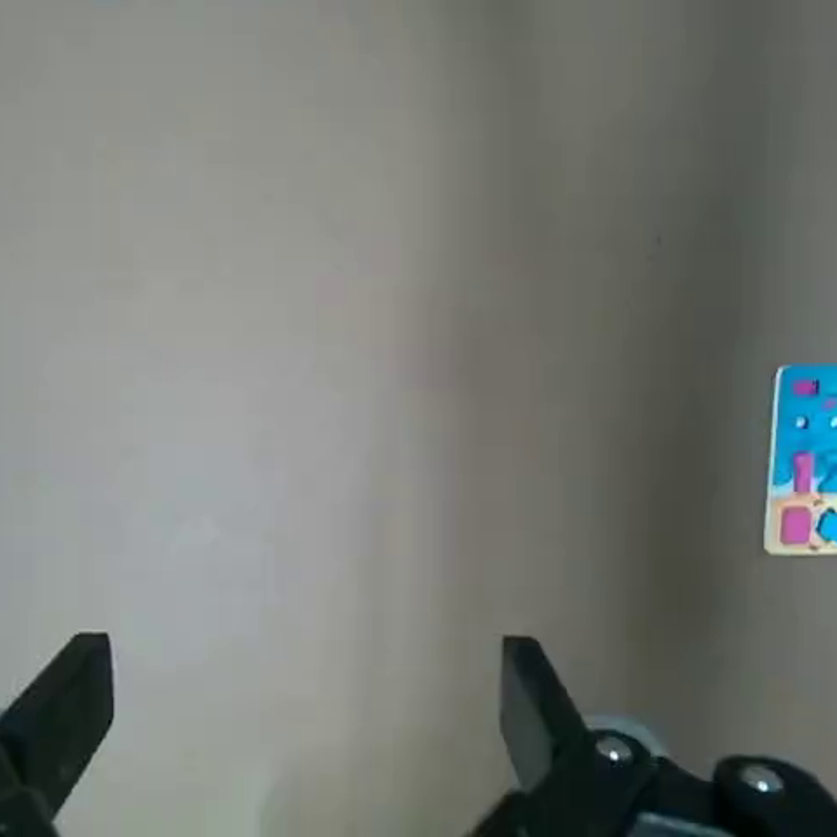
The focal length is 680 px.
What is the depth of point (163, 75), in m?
0.586
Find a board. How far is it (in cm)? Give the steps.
Position in the image: (836, 457)
Endpoints: (832, 365), (832, 553)
Apparent size = 553 - 365 = 188 px
Physical size ≈ 17.8 cm
Depth = focal length × physical size / apparent size = 680 × 17.8 / 188 = 64.4 cm
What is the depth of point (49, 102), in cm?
58.9
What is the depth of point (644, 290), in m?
0.608
